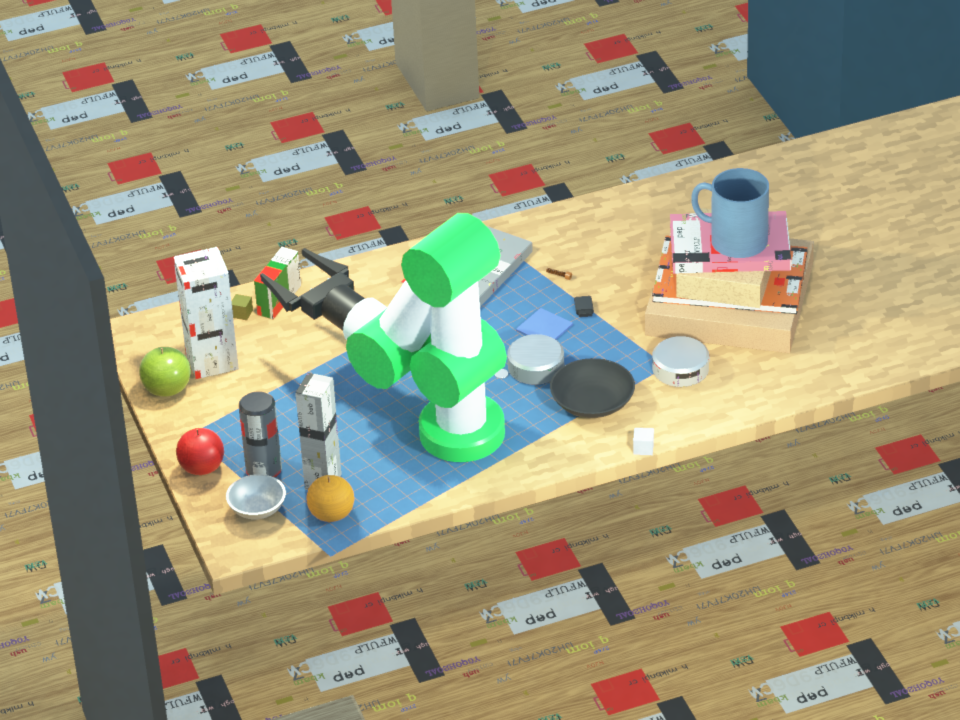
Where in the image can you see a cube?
(242,306)

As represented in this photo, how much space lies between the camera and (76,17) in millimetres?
7216

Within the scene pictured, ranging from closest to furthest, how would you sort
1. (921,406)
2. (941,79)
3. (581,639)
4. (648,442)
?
(648,442), (581,639), (921,406), (941,79)

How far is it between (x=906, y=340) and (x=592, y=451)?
1.753ft

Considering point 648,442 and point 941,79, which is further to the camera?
point 941,79

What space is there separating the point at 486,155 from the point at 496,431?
2026 millimetres

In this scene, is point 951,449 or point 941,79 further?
point 941,79

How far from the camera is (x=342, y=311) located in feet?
15.859

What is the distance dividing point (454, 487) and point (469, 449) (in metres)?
0.062

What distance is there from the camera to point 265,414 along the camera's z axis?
471.9 cm

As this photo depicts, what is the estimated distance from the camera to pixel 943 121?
5412mm

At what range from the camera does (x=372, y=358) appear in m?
4.775

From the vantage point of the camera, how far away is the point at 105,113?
6937 mm

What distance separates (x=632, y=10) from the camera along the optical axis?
23.473ft

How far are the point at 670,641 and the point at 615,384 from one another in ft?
2.922

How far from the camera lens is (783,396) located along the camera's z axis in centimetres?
490.3

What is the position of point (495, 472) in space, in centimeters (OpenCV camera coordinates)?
(2.3, 16.4, 479.8)

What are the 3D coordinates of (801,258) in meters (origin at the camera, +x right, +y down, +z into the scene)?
(0.494, -0.156, 5.060)
